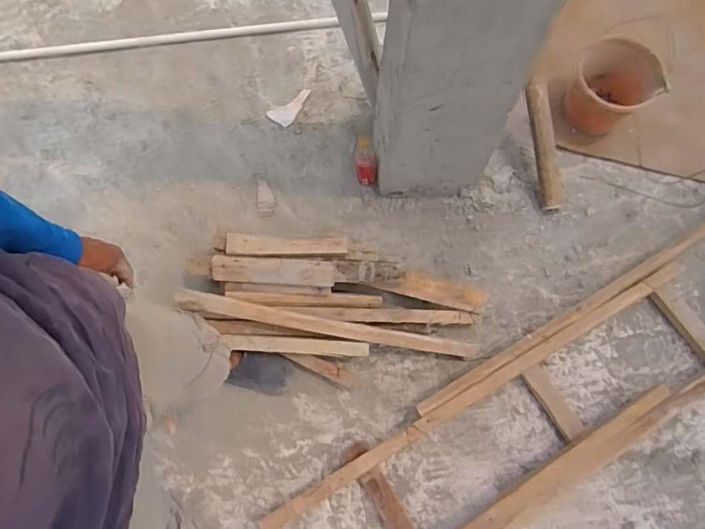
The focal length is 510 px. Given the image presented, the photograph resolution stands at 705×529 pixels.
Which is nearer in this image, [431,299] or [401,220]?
[431,299]

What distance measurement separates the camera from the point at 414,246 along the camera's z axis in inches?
58.80

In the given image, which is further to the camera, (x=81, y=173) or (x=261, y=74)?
(x=261, y=74)

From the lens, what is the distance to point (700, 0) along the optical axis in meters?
1.865

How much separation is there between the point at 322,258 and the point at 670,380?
39.36 inches

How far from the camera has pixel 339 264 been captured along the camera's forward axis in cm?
127.4

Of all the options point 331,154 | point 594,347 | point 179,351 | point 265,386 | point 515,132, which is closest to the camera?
point 179,351

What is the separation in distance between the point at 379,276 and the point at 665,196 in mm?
992

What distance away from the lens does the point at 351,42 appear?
4.078 feet

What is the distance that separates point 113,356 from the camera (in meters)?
0.485

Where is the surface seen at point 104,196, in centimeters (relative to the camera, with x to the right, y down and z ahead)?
(-73.3, -20.2, 149.8)

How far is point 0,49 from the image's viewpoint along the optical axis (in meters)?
1.696

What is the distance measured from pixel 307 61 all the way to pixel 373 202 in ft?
1.917

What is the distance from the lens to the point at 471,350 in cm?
131.1

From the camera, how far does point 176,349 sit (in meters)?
0.700

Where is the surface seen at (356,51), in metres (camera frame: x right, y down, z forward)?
(0.011, -0.534, 1.268)

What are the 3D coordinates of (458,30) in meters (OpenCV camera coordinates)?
(0.203, -0.448, 0.968)

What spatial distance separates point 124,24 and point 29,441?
177.1cm

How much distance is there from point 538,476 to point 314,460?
1.757 feet

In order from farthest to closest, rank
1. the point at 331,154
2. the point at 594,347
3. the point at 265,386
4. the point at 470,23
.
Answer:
1. the point at 331,154
2. the point at 594,347
3. the point at 265,386
4. the point at 470,23

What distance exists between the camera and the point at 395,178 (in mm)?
1432

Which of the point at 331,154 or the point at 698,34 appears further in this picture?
the point at 698,34

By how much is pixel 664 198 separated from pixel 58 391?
1736 mm
